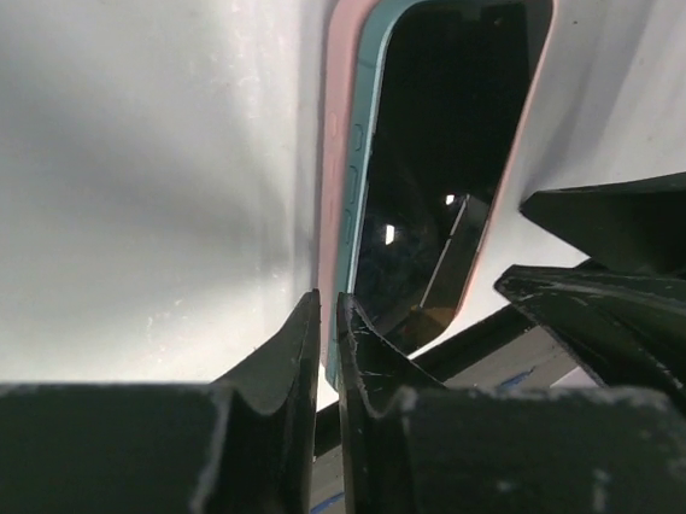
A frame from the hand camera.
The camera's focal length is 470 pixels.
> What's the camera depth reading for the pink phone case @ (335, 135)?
132 mm
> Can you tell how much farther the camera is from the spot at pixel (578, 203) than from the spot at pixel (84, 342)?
77 mm
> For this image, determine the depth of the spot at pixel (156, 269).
132 mm
